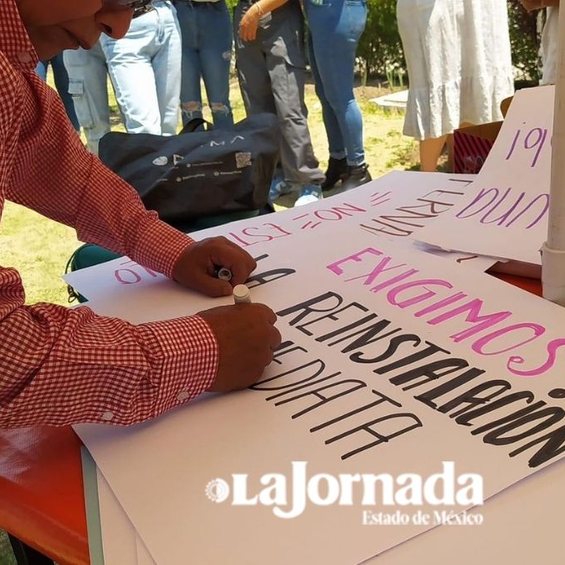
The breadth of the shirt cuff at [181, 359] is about 9.2cm.
